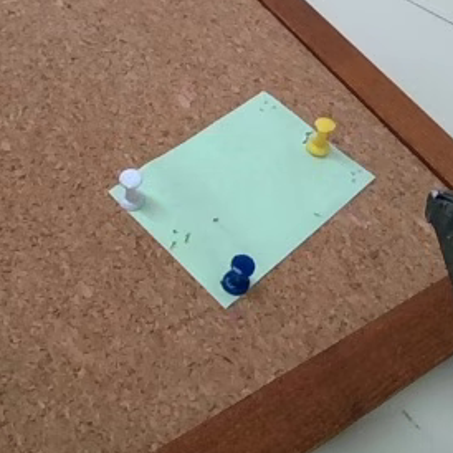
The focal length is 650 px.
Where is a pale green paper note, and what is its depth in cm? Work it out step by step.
Position in the image: (240, 194)
Edges: (196, 133), (297, 247)
Span in pixels = sqrt((297 - 196)^2 + (247 - 133)^2) = 152 px
Real span: about 5.0 cm
Depth = focal length * real span / span in pixels = 650 * 5.0 / 152 = 21.4 cm
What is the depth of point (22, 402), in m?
0.15
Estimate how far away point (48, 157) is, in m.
0.20
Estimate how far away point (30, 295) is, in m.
0.17
